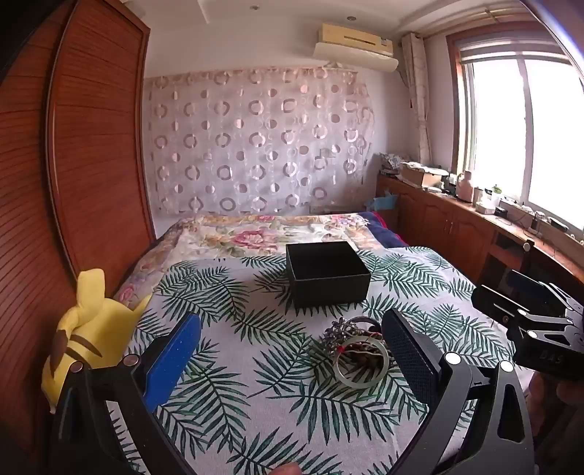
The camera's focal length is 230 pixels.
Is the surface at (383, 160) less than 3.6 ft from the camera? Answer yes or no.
no
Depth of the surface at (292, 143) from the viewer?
about 7 ft
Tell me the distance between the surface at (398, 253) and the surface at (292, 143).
about 6 ft
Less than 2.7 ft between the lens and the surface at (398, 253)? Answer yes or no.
yes
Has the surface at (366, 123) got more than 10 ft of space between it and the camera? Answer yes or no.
no
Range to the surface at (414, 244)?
about 6 ft
